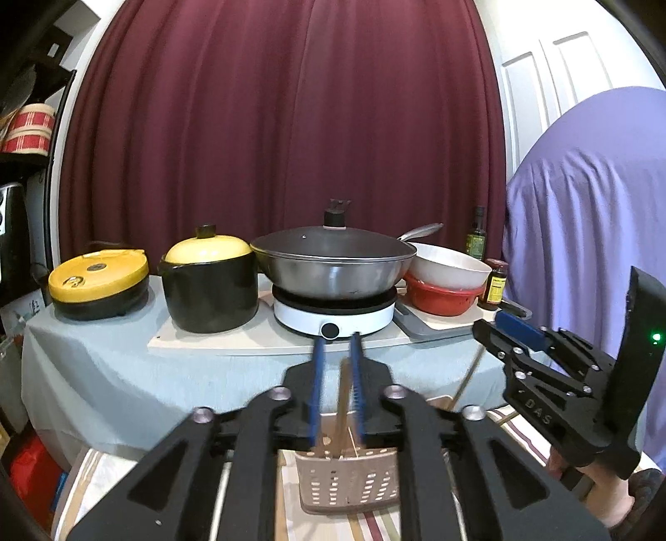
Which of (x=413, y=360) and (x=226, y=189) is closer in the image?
(x=413, y=360)

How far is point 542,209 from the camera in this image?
23.66 inches

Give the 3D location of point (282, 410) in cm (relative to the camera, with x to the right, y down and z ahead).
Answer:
(-1.7, 4.0, 7.1)

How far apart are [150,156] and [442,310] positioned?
1001 mm

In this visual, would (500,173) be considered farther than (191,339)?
Yes

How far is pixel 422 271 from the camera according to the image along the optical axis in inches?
20.42

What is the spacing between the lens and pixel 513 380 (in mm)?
111

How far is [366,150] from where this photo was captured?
0.788 meters

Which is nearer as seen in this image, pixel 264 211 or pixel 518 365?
pixel 518 365

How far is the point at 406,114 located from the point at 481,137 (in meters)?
0.287

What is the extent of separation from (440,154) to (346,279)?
2.473ft

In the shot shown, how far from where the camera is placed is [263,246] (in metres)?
0.428

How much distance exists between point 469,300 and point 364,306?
0.272 metres

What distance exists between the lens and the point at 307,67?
0.626m

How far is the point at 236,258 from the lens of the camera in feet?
1.470

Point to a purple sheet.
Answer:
(583, 200)

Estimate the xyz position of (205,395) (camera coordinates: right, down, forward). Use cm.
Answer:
(-20.9, 18.6, 33.9)

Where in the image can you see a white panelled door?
(558,79)

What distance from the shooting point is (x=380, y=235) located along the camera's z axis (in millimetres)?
510
